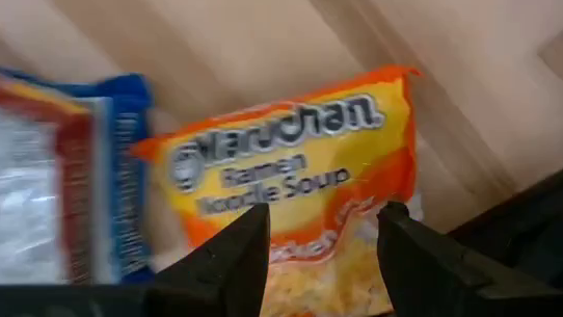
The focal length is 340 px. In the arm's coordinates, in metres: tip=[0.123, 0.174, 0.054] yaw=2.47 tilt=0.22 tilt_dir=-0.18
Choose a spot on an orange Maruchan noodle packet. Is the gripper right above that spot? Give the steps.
Orange Maruchan noodle packet: at (298, 189)
Spot straight below the gripper: (333, 175)
Error right in the picture ≈ -0.014 m
Error up in the picture ≈ -0.007 m
Picture right, in the arm's axes = (cos(yaw), sin(yaw)) = (cos(2.47), sin(2.47)) = (-0.783, 0.622)
Picture up, in the arm's axes = (-sin(yaw), cos(yaw)) = (-0.622, -0.783)
Move = error right * picture right + error up * picture up = -0.014 * (-0.783, 0.622) + (-0.007) * (-0.622, -0.783) = (0.015, -0.003) m
Target = tip + move = (0.123, 0.174) + (0.015, -0.003) = (0.138, 0.171) m
Distance to move = sqrt(0.015^2 + (-0.003)^2) = 0.015 m
Lined up (within 0.02 m)? 0.015 < 0.02, so yes
